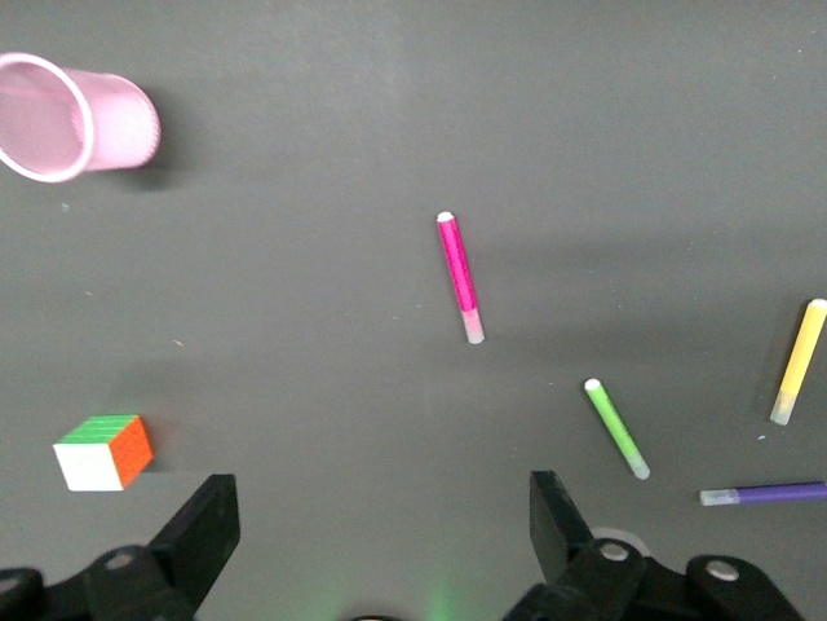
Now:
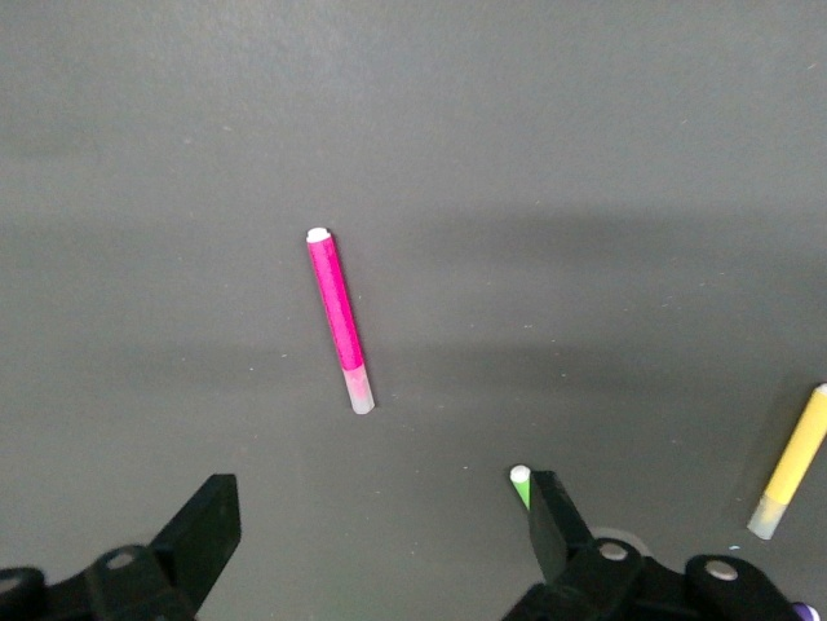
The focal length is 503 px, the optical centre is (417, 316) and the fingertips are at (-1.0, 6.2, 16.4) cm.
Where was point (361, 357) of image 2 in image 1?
[475, 302]
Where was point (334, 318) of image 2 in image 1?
[456, 274]
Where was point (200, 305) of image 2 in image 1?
[361, 274]
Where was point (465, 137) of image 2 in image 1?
[543, 145]
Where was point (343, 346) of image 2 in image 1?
[462, 293]
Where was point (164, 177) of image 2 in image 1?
[340, 187]
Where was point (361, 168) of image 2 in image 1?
[474, 171]
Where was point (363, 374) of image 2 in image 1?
[476, 315]
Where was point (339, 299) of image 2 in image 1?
[460, 261]
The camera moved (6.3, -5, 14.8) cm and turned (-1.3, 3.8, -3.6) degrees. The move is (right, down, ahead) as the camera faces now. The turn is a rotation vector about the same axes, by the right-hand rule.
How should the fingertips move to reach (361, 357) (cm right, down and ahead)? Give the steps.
Same point in image 1: (475, 302)
Lens distortion: small
Without the rotation = (475, 302) rotated by (1.3, -3.8, 3.6) degrees = (443, 293)
Disparity in x = 443 - 361 = 82 px
Pixels from centre = 443 - 417 = 26 px
Depth = (focal length × move right - pixels from centre × move ahead) / disparity = (503 × 6.3 - 26 × 14.8) / 82 = (3168.9 - 384.8) / 82 = 2784.1 / 82 = 34.0 cm
Right of the camera = (x - centre x) × depth / focal length = (361 - 417) × 34.0 / 503 = -3.8 cm
Down from the camera = (y - centre y) × depth / focal length = (357 - 316) × 34.0 / 503 = 2.8 cm
From the fingertips = (right, down, depth) - fingertips = (-3.8, 2.8, 34.0) - (-1.0, 6.2, 16.4) = (-2.8, -3.4, 17.6) cm
Between the fingers? no
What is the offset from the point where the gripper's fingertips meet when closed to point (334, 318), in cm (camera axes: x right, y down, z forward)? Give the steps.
Same point in image 1: (456, 274)
Lens distortion: small
Without the rotation = (456, 274) rotated by (1.3, -3.8, 3.6) degrees = (426, 264)
Disparity in x = 426 - 334 = 92 px
Pixels from centre = 426 - 417 = 9 px
Depth = (focal length × move right - pixels from centre × move ahead) / disparity = (503 × 6.3 - 9 × 14.8) / 92 = (3168.9 - 133.2) / 92 = 3035.7 / 92 = 33.0 cm
Right of the camera = (x - centre x) × depth / focal length = (334 - 417) × 33.0 / 503 = -5.4 cm
Down from the camera = (y - centre y) × depth / focal length = (318 - 316) × 33.0 / 503 = 0.1 cm
From the fingertips = (right, down, depth) - fingertips = (-5.4, 0.1, 33.0) - (-1.0, 6.2, 16.4) = (-4.4, -6.1, 16.6) cm
Between the fingers? no
